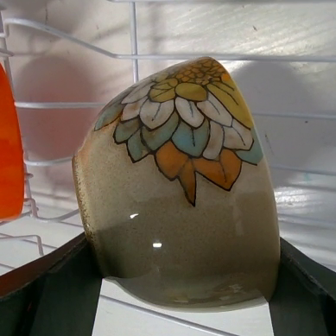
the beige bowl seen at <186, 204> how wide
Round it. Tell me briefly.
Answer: The beige bowl seen at <186, 204> measures 7 cm across.
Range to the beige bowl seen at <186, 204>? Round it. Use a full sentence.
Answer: Relative to the camera, the beige bowl seen at <186, 204> sits at a depth of 10 cm.
